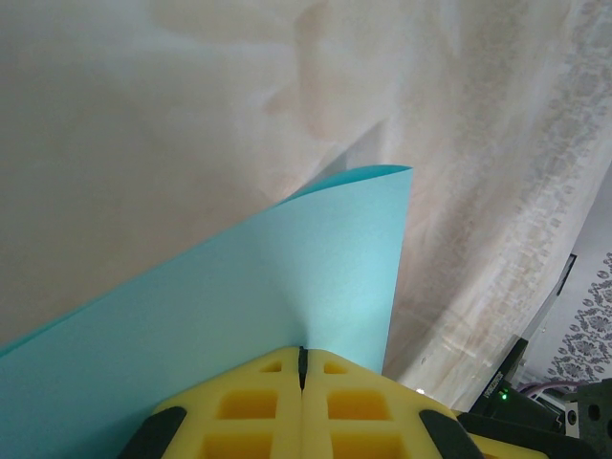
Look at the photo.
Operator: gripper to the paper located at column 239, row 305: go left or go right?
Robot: left
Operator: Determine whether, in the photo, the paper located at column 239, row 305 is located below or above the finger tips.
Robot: above
